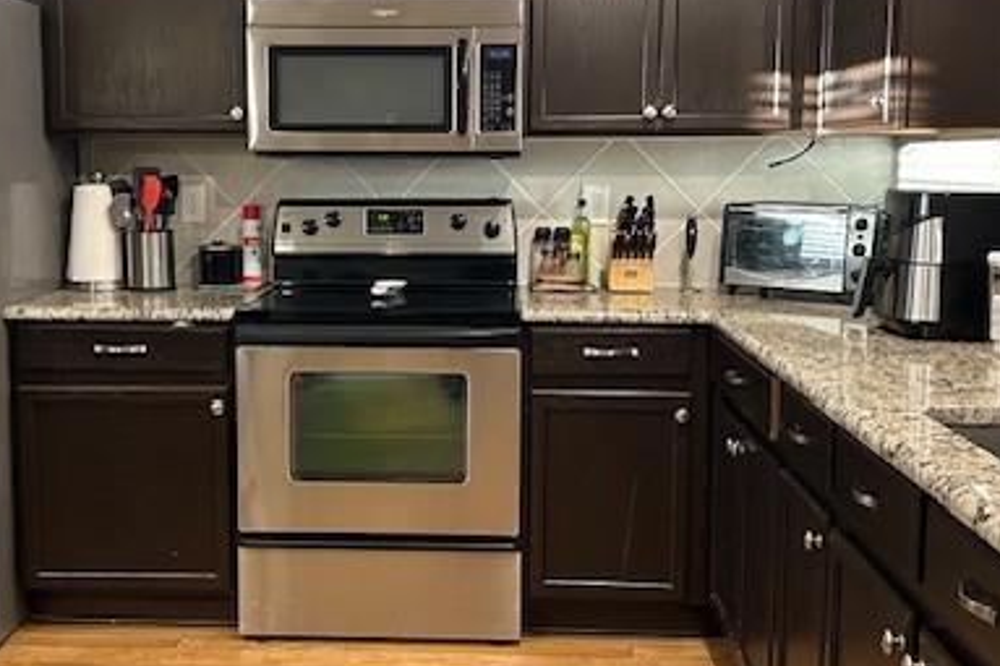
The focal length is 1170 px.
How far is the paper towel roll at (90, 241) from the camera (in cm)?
348.2
